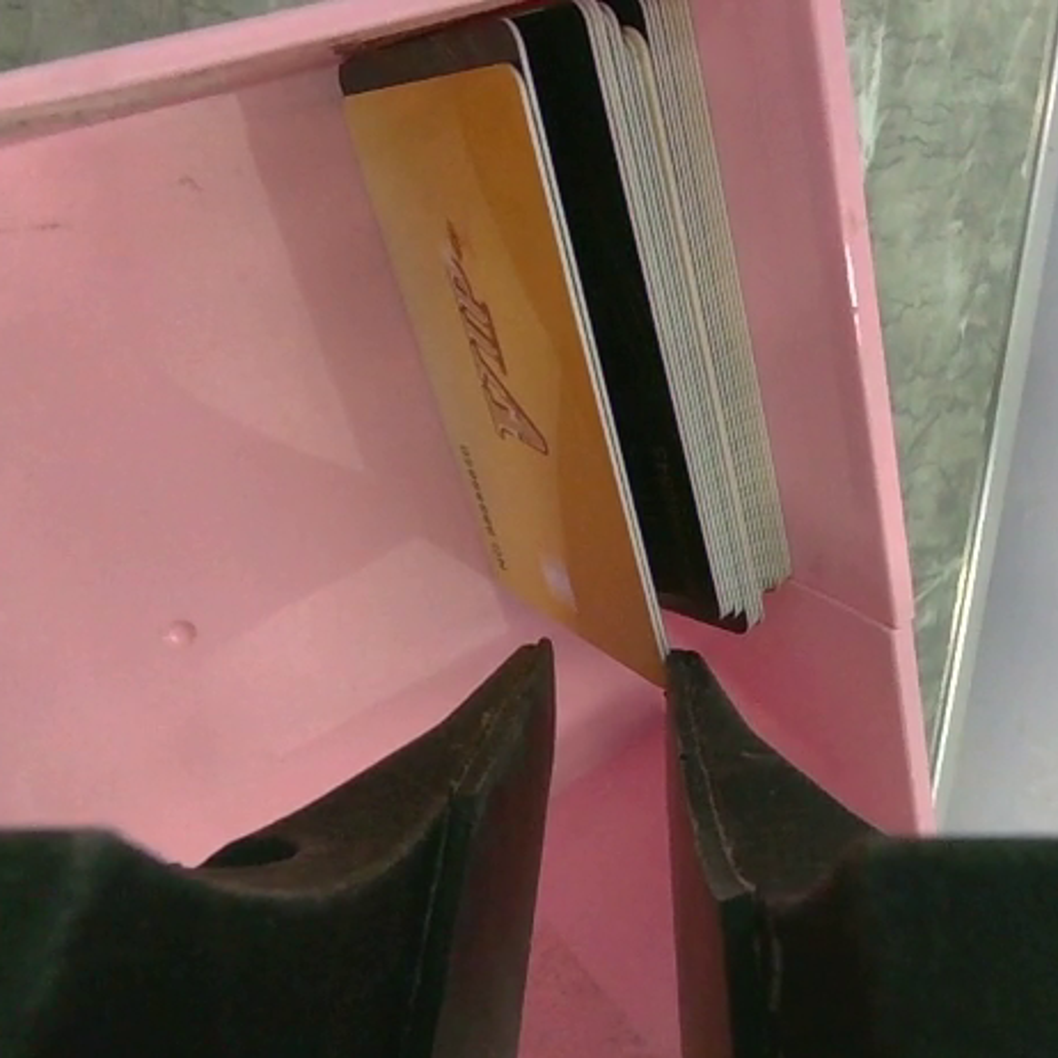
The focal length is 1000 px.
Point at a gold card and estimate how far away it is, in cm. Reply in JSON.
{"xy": [445, 127], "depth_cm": 12.1}
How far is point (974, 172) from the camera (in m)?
0.237
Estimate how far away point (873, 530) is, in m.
0.141
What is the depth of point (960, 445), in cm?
26.3
